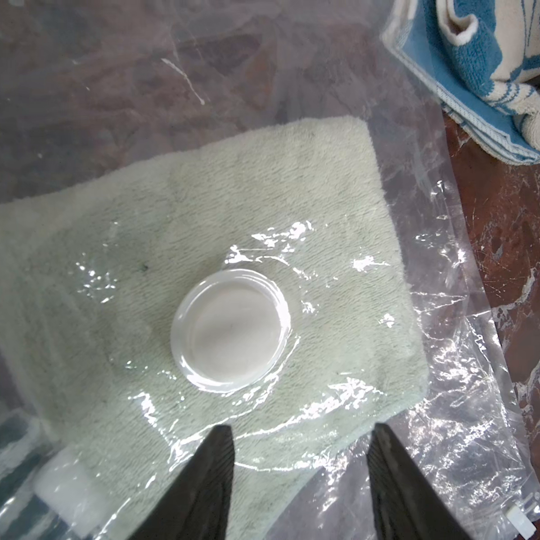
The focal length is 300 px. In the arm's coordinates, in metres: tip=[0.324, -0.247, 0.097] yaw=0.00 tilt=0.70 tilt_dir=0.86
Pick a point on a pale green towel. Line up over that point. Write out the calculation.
Pale green towel: at (274, 197)
Spot straight below the gripper: (230, 370)
Gap right in the picture ≈ 0.020 m
Gap up in the picture ≈ 0.090 m
Picture right, in the arm's axes = (cos(yaw), sin(yaw)) = (cos(0.00), sin(0.00)) = (1.000, 0.000)
Picture up, in the arm's axes = (-sin(yaw), cos(yaw)) = (0.000, 1.000)
Move = gap right * picture right + gap up * picture up = 0.020 * (1.000, 0.000) + 0.090 * (0.000, 1.000) = (0.020, 0.090) m
Goal = tip + move = (0.324, -0.247) + (0.020, 0.090) = (0.344, -0.157) m
Length of the move = sqrt(0.020^2 + 0.090^2) = 0.092 m
Lined up to begin with (within 0.02 m)? 0.092 >= 0.02, so no
